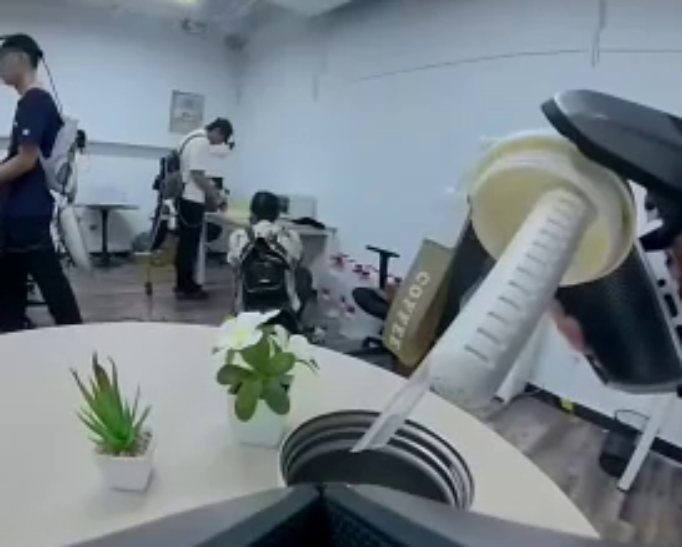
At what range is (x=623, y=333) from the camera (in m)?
0.176

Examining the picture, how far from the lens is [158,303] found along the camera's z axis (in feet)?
9.666

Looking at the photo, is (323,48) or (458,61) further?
(323,48)

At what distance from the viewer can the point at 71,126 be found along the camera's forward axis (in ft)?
5.089

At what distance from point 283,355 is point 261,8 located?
488.9 cm

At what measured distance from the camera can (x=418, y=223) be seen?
9.076ft

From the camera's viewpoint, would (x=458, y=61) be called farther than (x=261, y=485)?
Yes

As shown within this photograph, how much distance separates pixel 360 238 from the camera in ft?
10.300

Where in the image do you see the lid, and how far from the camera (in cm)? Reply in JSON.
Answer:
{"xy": [505, 201], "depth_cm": 17.8}

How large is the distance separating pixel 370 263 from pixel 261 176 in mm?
1940

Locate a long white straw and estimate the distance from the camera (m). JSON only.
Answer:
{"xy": [488, 325], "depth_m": 0.123}

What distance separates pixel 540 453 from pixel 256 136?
4.140 meters

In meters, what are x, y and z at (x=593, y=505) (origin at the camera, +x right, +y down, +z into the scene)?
(1.090, 0.959, 1.269)

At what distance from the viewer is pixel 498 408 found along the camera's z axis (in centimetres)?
201.0

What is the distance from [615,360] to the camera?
0.177 m

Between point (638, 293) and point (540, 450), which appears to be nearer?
point (638, 293)

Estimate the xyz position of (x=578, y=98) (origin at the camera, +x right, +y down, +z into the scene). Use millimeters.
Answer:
(99, -74, 138)

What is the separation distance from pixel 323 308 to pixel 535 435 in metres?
1.955

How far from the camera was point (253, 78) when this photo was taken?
4.306 metres
